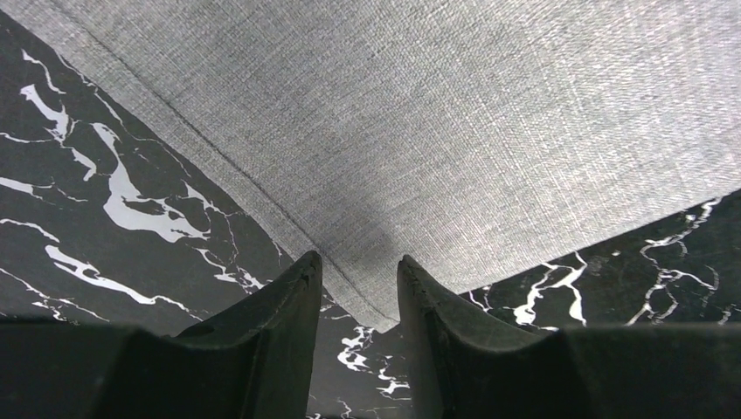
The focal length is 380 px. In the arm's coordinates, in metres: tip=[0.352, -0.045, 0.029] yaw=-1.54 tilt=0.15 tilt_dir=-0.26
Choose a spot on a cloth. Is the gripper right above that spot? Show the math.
Cloth: at (469, 134)
Going straight down, the gripper lands at: (356, 233)
Offset right in the image: about 0.038 m
Offset up in the image: about 0.047 m
Image right, in the arm's axes = (cos(yaw), sin(yaw)) = (cos(-1.54), sin(-1.54)) = (0.031, -1.000)
Image up, in the arm's axes = (-sin(yaw), cos(yaw)) = (1.000, 0.031)
Move = offset right * image right + offset up * image up = 0.038 * (0.031, -1.000) + 0.047 * (1.000, 0.031) = (0.048, -0.037) m
New position = tip + move = (0.352, -0.045) + (0.048, -0.037) = (0.400, -0.082) m
Length of the move = sqrt(0.048^2 + (-0.037)^2) = 0.061 m
Lined up (within 0.02 m)? 0.061 >= 0.02, so no
